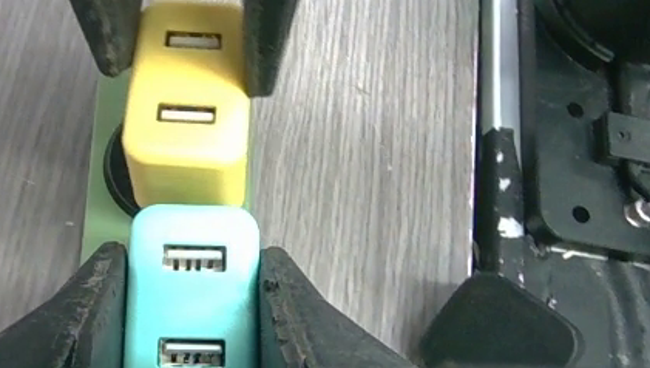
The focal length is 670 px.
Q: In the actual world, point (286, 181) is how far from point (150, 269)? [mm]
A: 109mm
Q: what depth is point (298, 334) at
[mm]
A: I'd say 94mm.
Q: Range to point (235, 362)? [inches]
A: 4.8in.
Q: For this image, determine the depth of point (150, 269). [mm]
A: Point (150, 269) sits about 123mm away.
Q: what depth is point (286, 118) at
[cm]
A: Maybe 23.8cm.
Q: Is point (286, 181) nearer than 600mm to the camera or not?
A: Yes
